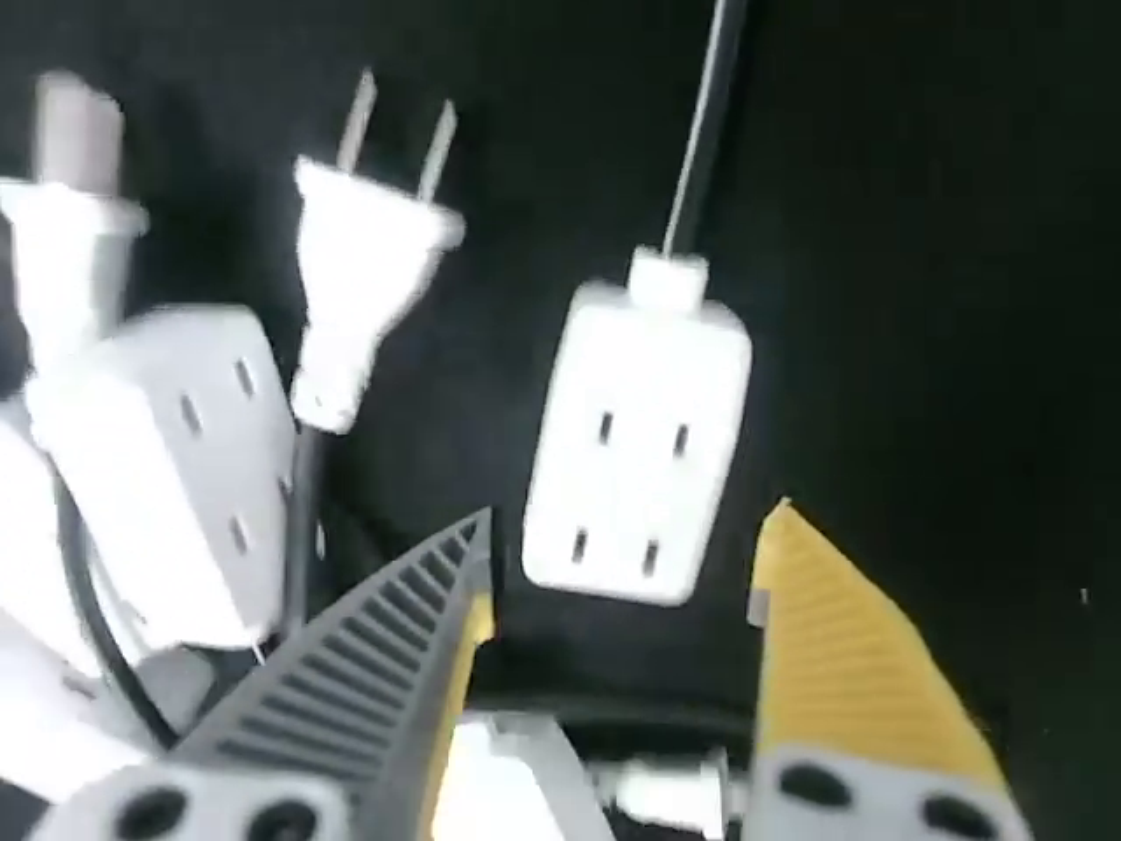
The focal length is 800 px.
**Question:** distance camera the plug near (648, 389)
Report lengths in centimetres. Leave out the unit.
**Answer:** 11.7

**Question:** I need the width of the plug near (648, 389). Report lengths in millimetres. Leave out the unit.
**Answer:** 29

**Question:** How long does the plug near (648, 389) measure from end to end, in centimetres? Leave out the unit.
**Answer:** 5.5

